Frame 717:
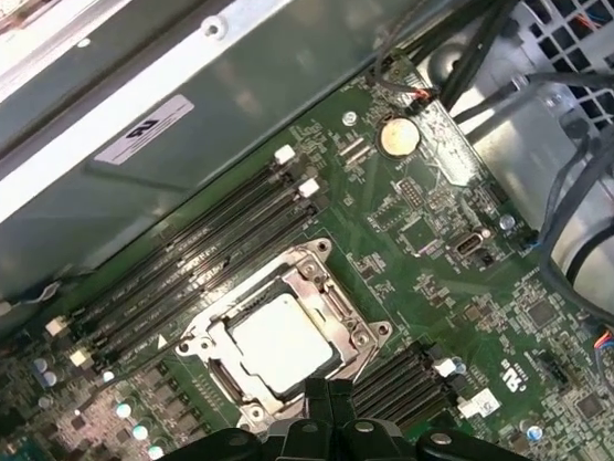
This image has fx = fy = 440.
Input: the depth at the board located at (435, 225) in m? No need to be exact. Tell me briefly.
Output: Roughly 0.24 metres.
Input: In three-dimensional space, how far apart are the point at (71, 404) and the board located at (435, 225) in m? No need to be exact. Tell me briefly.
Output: Somewhere around 0.22 metres.
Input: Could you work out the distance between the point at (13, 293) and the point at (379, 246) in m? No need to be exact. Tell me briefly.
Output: Around 0.18 metres, point to point.
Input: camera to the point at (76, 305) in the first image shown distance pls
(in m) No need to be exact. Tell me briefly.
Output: The point at (76, 305) in the first image shown sits about 0.24 metres away.
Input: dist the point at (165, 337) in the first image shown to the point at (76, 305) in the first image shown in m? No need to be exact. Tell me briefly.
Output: Around 0.05 metres.
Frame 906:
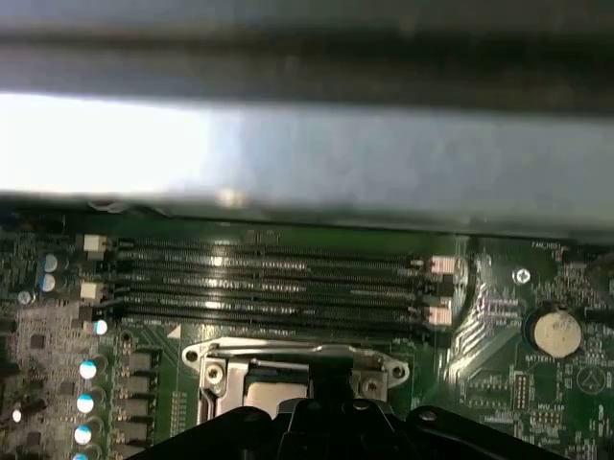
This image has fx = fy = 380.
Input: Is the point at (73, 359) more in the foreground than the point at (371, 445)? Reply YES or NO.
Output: NO
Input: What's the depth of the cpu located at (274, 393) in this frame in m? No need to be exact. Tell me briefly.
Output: Looks like 0.16 metres.
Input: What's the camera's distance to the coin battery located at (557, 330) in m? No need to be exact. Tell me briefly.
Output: I'd say 0.16 metres.
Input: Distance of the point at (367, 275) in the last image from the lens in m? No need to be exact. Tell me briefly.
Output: 0.17 metres from the camera.
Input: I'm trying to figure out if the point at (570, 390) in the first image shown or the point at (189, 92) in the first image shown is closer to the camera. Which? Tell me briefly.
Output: The point at (189, 92) in the first image shown is closer to the camera.
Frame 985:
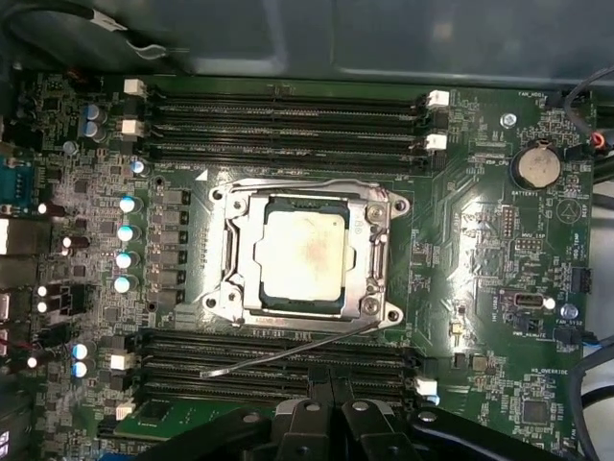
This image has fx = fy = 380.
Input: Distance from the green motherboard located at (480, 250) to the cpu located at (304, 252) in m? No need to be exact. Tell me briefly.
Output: 0.09 metres
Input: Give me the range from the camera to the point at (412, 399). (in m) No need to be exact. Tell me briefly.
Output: Approximately 0.18 metres.
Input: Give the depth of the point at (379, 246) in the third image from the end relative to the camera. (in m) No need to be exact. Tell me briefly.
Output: It's about 0.24 metres away.
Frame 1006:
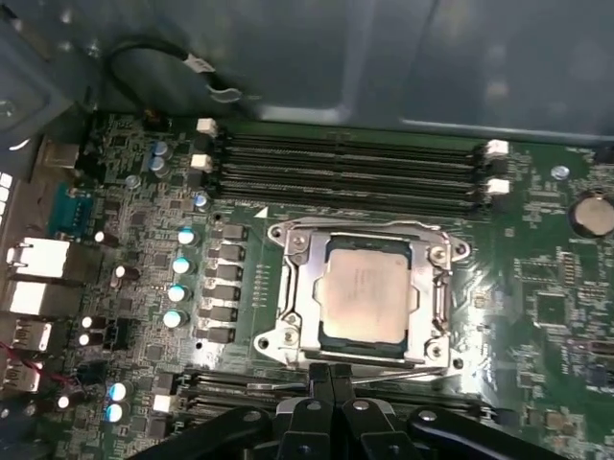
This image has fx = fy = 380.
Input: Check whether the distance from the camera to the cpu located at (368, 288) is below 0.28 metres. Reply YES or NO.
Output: YES
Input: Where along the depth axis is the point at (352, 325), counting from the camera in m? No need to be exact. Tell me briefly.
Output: I'd say 0.18 metres.
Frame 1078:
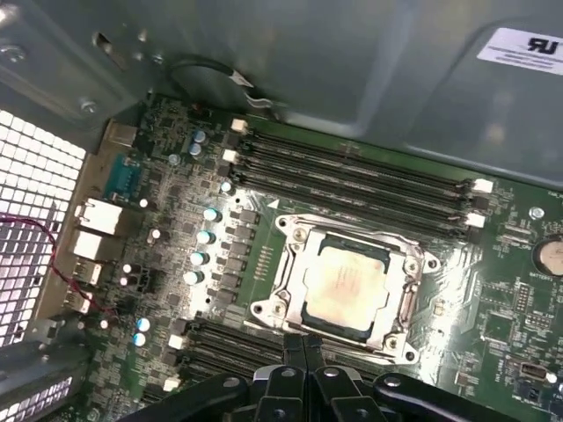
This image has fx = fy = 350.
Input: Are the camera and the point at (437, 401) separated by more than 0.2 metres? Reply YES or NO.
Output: NO
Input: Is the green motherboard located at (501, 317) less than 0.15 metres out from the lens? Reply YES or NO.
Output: NO
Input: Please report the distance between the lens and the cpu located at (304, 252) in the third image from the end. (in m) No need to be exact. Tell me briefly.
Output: It's roughly 0.19 metres from the lens.
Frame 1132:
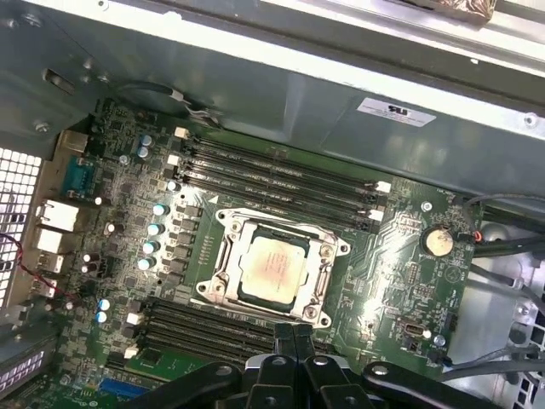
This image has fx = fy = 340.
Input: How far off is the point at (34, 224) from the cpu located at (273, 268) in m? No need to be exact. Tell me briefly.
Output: It comes to 0.16 metres.
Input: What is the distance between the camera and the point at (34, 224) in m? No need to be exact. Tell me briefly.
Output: The point at (34, 224) sits about 0.22 metres away.
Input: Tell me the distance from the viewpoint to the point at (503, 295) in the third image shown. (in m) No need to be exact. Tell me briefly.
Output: Roughly 0.19 metres from the viewpoint.
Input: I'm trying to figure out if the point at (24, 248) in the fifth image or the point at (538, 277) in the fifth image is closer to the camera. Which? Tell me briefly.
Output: The point at (24, 248) in the fifth image is nearer the lens.
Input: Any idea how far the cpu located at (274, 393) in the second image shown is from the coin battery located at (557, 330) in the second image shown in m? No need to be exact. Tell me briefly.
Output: 0.12 metres or so.
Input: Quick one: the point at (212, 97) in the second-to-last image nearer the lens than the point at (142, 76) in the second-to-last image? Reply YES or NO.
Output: NO
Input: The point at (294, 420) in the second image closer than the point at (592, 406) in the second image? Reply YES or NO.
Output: YES
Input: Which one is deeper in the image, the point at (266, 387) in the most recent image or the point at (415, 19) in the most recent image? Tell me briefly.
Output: The point at (415, 19) in the most recent image is more distant.
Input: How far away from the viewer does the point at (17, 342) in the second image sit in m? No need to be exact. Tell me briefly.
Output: Roughly 0.18 metres from the viewpoint.
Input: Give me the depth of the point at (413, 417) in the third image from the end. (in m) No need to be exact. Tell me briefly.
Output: About 0.11 metres.
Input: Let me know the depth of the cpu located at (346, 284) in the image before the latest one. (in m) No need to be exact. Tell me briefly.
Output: 0.21 metres from the camera.
